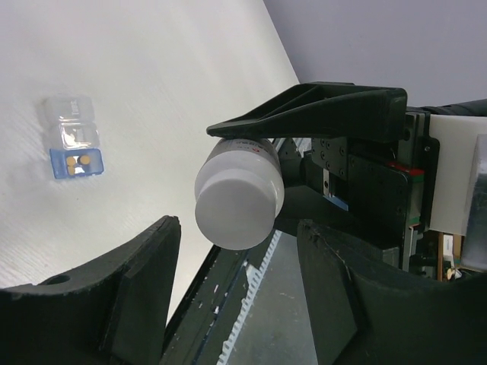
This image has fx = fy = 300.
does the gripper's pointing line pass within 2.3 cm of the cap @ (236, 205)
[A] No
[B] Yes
[B]
